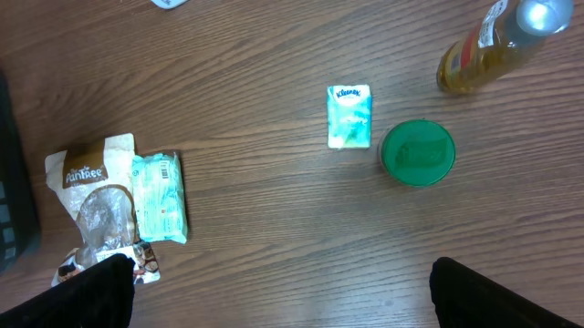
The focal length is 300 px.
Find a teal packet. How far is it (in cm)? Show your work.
Pixel: (157, 178)
Edge pixels: (155, 155), (163, 240)
Span in the image = √((163 − 155)² + (240 − 155)²) = 85 px
Physical span ≈ 12.0 cm
Distance from the camera = focal length × physical span ÷ span in the image = 300 × 12.0 ÷ 85 = 42.4 cm
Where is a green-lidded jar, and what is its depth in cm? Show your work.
Pixel: (416, 146)
Edge pixels: (393, 127), (443, 177)
Span in the image = √((443 − 393)² + (177 − 127)²) = 71 px
Physical span ≈ 6.6 cm
Distance from the camera = focal length × physical span ÷ span in the image = 300 × 6.6 ÷ 71 = 27.9 cm
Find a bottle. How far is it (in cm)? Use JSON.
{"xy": [505, 39], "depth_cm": 21.2}
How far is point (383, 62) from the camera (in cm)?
36.3
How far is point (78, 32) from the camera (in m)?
0.459
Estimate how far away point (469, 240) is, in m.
0.355
